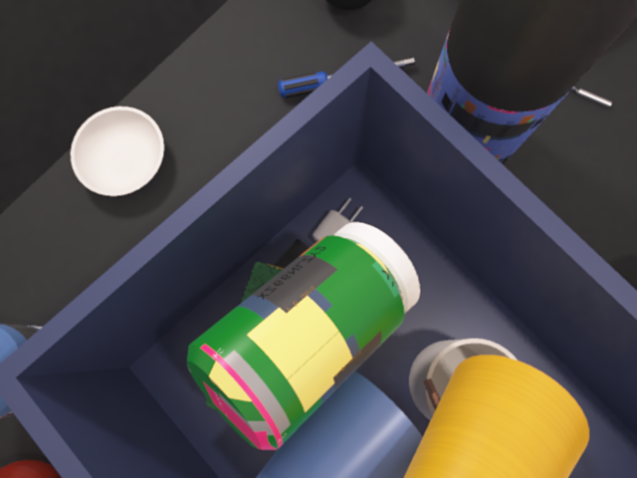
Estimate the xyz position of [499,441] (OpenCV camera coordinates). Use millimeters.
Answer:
(90, 101, 265)

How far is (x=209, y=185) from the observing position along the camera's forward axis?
0.319m

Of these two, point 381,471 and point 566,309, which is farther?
point 566,309

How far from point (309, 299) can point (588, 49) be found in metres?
0.190

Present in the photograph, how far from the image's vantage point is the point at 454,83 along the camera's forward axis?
34.9 cm

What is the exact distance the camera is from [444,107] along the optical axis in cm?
38.3

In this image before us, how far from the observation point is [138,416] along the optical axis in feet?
1.316

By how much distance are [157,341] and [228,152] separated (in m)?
0.183

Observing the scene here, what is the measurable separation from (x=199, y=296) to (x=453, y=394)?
237 millimetres

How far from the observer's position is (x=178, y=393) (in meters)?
0.458

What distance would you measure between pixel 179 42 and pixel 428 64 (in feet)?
1.682

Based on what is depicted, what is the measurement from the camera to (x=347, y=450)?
0.999 ft

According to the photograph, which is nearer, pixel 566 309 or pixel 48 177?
pixel 566 309

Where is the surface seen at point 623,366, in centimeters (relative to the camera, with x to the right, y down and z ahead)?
(20.4, 8.5, 35.7)

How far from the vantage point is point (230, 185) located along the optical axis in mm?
318

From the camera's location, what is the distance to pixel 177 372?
46.1 centimetres
